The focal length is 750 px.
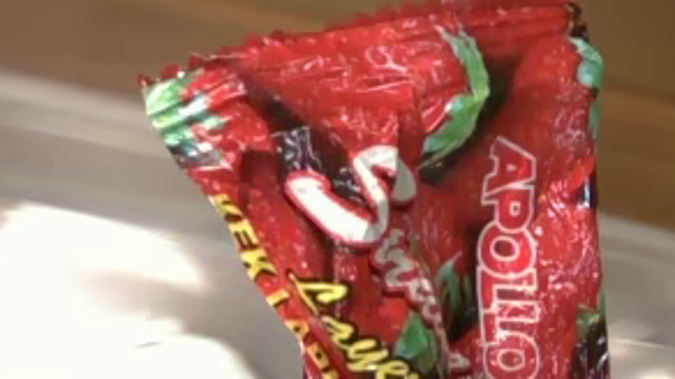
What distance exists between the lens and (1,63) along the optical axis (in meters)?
0.35

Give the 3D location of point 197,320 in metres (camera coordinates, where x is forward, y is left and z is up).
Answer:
(0.310, 0.055, -0.053)

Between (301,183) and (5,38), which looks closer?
(301,183)

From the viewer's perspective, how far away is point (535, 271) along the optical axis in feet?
0.32

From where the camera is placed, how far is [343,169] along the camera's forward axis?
9.1 cm

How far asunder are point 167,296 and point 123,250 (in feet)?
0.09

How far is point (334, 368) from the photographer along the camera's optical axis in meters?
0.09

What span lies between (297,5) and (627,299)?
20.4 centimetres

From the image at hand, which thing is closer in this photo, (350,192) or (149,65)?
(350,192)

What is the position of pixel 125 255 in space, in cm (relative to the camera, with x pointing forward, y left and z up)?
(31.8, 8.5, -2.7)

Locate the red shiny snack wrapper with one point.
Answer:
[438, 253]

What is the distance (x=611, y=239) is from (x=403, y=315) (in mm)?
266

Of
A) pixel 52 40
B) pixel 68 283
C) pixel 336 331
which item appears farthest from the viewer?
pixel 52 40

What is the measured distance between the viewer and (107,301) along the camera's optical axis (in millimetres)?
310

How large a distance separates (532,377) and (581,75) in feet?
0.14

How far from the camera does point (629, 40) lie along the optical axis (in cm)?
35.8

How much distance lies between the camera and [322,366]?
0.09 meters

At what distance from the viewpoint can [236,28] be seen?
362 millimetres
